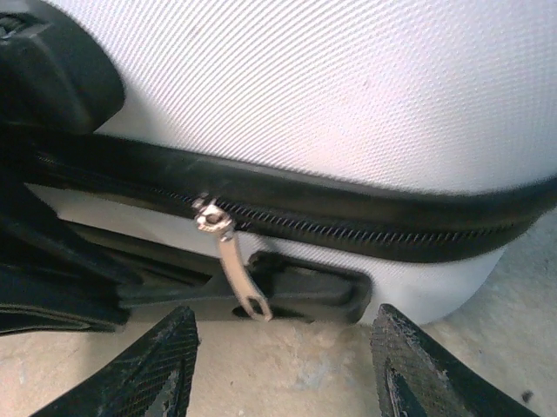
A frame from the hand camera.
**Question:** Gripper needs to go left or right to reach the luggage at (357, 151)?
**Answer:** right

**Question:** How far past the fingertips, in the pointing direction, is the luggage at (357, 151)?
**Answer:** 19 mm

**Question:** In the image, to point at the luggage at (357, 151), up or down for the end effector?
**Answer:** up

